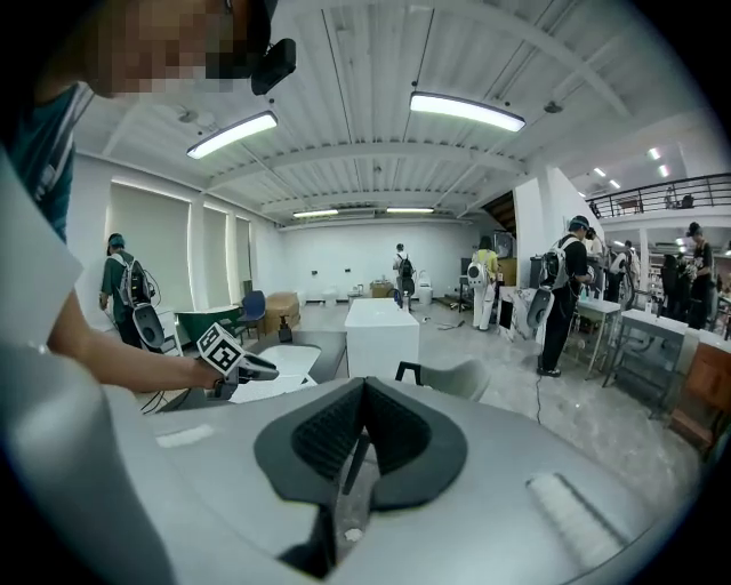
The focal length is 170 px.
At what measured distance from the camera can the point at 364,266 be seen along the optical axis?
208.08 inches

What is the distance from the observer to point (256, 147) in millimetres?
1824

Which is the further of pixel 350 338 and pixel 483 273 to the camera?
pixel 483 273

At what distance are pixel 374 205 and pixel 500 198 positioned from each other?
338.6cm

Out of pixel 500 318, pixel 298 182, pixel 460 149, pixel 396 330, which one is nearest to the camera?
pixel 396 330

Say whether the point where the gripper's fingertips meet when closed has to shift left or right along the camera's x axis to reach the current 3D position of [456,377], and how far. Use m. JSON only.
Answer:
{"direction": "right", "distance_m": 0.401}

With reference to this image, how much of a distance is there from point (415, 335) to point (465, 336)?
1.610m

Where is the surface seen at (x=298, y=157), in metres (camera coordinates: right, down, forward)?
(-0.982, -2.039, 2.123)

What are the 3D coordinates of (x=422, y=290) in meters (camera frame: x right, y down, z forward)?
(1.800, -0.041, 5.181)

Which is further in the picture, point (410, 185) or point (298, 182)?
point (410, 185)

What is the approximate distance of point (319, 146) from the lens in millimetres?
2073

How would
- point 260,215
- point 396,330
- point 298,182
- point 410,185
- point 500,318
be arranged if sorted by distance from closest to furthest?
point 396,330 < point 500,318 < point 298,182 < point 410,185 < point 260,215

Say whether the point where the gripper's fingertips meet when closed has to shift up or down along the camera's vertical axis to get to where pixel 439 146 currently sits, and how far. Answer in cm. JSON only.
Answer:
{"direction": "up", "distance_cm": 222.6}

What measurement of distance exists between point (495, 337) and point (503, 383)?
51.31 inches

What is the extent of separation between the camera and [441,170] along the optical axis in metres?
2.778

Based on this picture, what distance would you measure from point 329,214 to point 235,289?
10.526ft

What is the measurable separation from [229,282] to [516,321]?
5.841 meters

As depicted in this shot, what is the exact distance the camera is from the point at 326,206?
14.491 feet

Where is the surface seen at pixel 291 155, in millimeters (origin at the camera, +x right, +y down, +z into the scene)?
(-1099, -2082, 2122)

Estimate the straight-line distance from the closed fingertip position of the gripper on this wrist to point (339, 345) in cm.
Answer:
78.9

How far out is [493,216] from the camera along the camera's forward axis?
3.946m

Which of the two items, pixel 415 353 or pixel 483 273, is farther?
pixel 483 273

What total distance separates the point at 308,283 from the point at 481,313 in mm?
4770

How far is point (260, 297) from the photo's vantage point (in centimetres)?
293.4

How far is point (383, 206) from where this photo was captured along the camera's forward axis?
4.466 meters

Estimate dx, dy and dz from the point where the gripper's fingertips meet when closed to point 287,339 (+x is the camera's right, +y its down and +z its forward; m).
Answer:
(-0.424, 0.217, 0.802)

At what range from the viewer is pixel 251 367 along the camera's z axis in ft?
1.137
